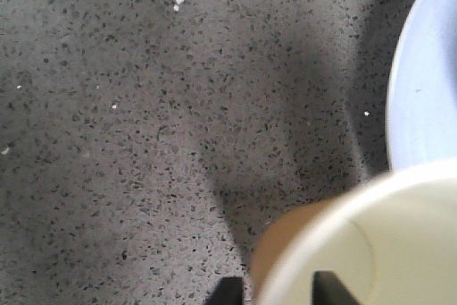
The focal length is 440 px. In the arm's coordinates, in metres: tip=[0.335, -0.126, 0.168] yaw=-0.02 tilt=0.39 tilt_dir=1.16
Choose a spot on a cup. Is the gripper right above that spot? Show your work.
Cup: pixel (451, 250)
Spot straight below the gripper: (244, 253)
Offset right in the image ~ 0.057 m
Offset up in the image ~ 0.012 m
Image right, in the arm's axes = (cos(yaw), sin(yaw)) = (cos(-0.02), sin(-0.02)) = (1.000, -0.020)
Image up, in the arm's axes = (-sin(yaw), cos(yaw)) = (0.020, 1.000)
Move = offset right * image right + offset up * image up = 0.057 * (1.000, -0.020) + 0.012 * (0.020, 1.000) = (0.057, 0.011) m
Target = tip + move = (0.335, -0.126) + (0.057, 0.011) = (0.392, -0.115) m
Length of the move = sqrt(0.057**2 + 0.011**2) = 0.058 m
Lined up (within 0.02 m)? 0.058 >= 0.02, so no
